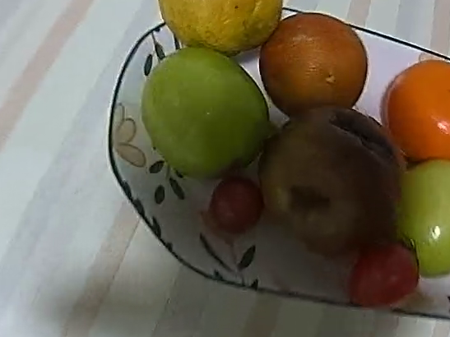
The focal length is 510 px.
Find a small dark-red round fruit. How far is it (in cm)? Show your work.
Position in the image: (235, 202)
Edge pixels: (227, 233), (245, 178)
Apparent size = √((245 - 227)² + (233 - 178)²) = 58 px
True size ≈ 2.6 cm
Depth = focal length · true size / apparent size = 510 · 2.6 / 58 = 22.9 cm
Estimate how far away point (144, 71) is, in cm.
24.4
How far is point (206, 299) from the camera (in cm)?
24.0
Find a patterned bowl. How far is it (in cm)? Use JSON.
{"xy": [267, 261], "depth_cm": 22.9}
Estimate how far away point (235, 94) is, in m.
0.206
